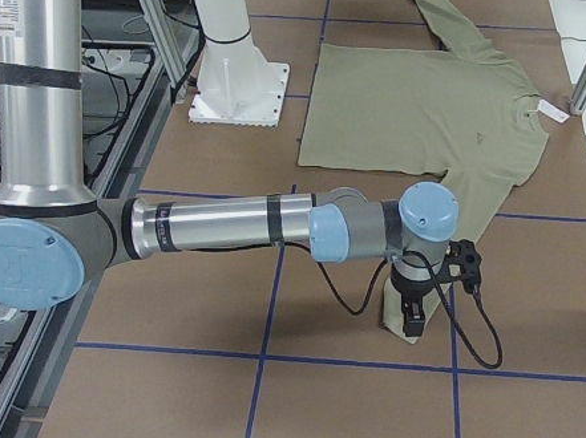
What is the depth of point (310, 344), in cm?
103.5
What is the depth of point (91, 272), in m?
0.636
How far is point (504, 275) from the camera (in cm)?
113.3
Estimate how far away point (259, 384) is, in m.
0.988
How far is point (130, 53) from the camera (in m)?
2.770
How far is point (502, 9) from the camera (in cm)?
176.1
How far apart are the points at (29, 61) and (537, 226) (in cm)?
107.0
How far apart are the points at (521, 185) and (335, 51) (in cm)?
75.0
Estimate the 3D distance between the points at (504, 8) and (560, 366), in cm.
131.5
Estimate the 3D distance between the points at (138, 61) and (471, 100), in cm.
201.5
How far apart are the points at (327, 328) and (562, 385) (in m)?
0.492
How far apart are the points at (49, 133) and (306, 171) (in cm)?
77.4
